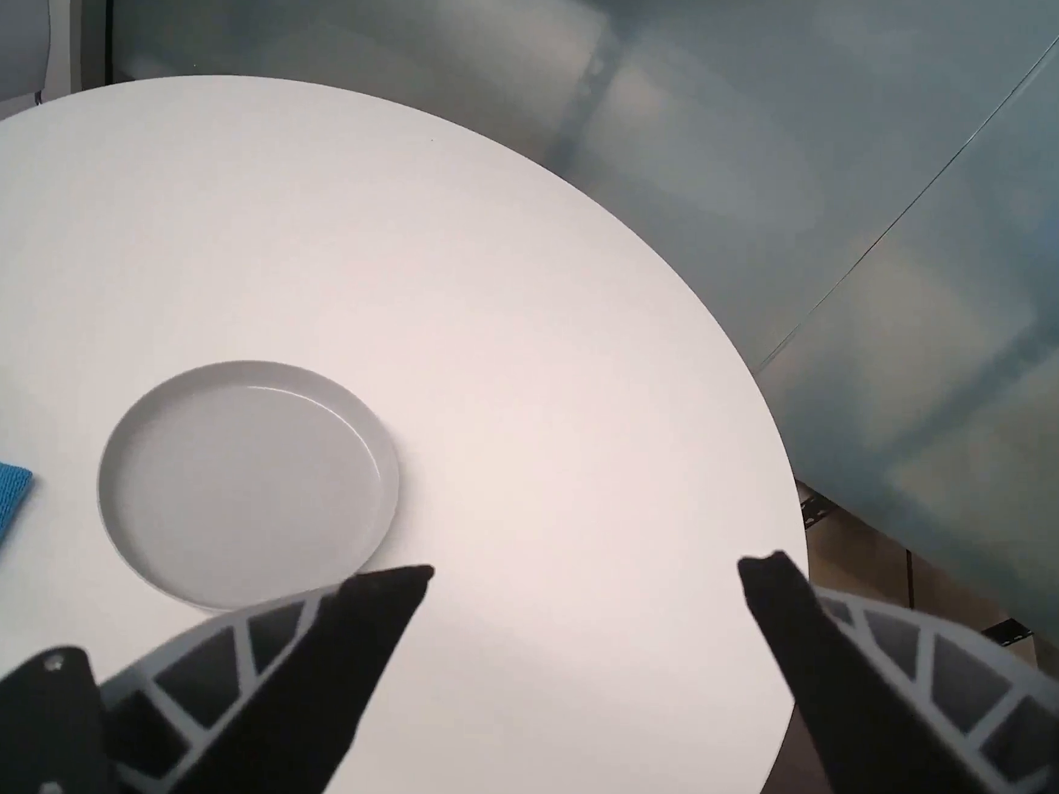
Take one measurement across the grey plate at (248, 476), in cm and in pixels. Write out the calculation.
Actual size ≈ 18.8 cm
Edges: (101, 516), (391, 444)
Apparent size = √((391 - 101)² + (516 - 444)²) = 299 px
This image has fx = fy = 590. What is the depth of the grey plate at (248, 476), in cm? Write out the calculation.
Depth = focal length × actual size / apparent size = 590 × 18.8 / 299 = 37.1 cm
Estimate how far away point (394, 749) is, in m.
0.324
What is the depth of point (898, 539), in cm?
112.2
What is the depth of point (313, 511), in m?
0.384
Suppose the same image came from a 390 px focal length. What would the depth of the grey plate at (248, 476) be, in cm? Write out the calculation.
Depth = focal length × actual size / apparent size = 390 × 18.8 / 299 = 24.5 cm
